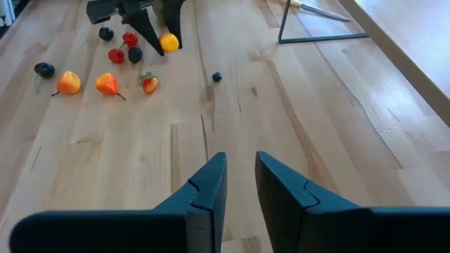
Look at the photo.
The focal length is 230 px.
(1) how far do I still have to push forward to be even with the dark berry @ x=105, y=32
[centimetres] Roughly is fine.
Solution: Around 35cm
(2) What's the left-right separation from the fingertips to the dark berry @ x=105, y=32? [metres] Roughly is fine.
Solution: Left: 0.23m
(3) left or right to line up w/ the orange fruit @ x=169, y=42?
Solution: Left
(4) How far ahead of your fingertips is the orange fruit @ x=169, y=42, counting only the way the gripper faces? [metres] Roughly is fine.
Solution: Around 0.29m
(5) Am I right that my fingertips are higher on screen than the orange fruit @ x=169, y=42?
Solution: No
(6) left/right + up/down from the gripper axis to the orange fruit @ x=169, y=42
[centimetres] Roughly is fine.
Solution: Left: 10cm; up: 5cm
